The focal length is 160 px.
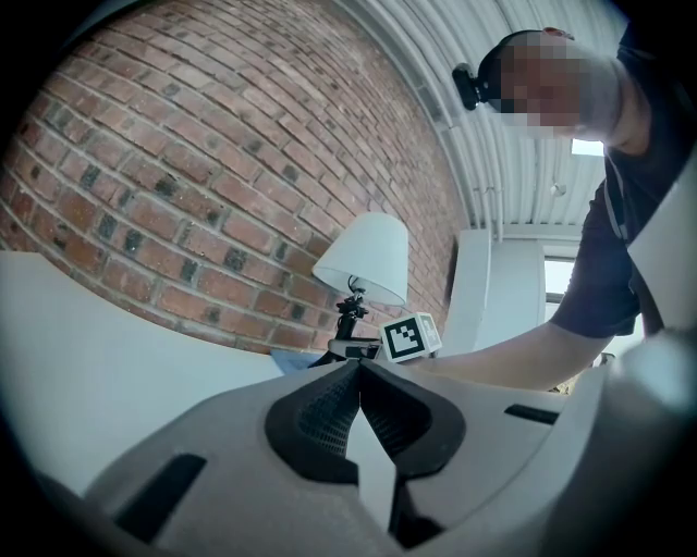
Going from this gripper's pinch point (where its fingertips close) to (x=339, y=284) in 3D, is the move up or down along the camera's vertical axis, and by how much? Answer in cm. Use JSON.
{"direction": "up", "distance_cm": 4.2}

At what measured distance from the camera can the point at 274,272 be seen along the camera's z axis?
13.44 inches

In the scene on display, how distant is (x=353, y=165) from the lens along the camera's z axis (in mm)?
467

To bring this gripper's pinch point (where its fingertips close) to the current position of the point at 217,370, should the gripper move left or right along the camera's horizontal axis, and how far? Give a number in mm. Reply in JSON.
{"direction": "left", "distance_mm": 207}

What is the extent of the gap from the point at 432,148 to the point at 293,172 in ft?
3.982

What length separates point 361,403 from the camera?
98 millimetres

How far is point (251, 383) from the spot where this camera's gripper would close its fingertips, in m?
0.210

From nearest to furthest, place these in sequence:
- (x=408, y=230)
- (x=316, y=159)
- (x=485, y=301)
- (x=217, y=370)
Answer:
(x=217, y=370) → (x=316, y=159) → (x=408, y=230) → (x=485, y=301)

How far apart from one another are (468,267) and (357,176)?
3.807 feet

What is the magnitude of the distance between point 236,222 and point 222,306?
16.6cm

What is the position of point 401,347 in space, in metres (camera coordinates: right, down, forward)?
(0.074, 0.102, 0.231)

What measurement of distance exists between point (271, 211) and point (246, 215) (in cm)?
5.5

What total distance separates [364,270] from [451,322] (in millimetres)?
1151

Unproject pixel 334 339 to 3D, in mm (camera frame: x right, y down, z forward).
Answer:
(-35, 122, 318)

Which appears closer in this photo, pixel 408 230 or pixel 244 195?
pixel 244 195

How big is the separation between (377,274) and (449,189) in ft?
4.956

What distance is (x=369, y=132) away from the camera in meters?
0.503

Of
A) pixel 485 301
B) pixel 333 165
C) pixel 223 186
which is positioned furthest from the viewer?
pixel 485 301

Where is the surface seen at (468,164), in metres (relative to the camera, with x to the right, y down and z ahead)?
(1.178, -1.164, 1.256)

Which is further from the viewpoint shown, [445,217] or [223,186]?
[445,217]

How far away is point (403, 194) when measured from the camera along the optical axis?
0.686 metres

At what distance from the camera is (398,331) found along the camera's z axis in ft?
0.793

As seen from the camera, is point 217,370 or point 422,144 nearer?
point 217,370

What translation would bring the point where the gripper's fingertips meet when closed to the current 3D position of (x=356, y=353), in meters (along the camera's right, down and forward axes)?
(0.000, 0.077, 0.167)

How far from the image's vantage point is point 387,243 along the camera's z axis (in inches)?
12.01

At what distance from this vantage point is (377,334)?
629 millimetres

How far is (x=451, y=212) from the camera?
4.230 ft
